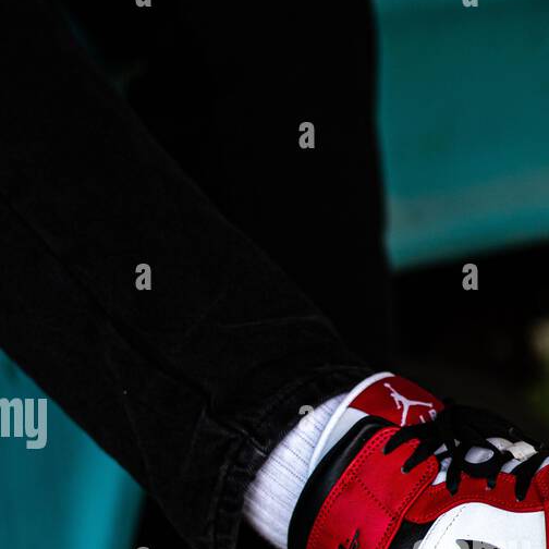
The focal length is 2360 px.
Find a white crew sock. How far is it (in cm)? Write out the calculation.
Position in the image: (297, 464)
Opposite edges: (255, 529), (381, 370)
Size in pixels = sqrt((381 - 255)**2 + (529 - 370)**2) = 203 px
True size ~ 9.4 cm
Depth = focal length * true size / size in pixels = 2360 * 9.4 / 203 = 109.3 cm
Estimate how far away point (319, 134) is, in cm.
125.7
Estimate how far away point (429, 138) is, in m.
1.425
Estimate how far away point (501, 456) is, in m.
1.123
